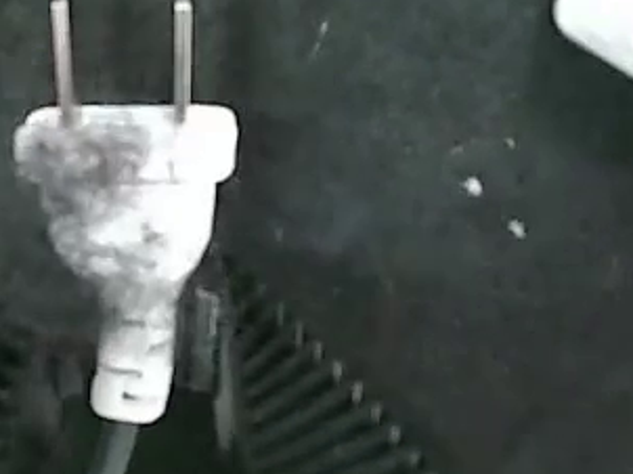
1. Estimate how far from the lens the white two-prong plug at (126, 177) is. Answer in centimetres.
10.4
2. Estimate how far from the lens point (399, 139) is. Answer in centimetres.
12.3
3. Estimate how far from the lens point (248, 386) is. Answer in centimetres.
10.3
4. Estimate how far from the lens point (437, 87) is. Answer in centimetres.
12.1
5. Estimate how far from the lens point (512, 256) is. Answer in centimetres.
13.3
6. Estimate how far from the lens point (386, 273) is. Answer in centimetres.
13.0
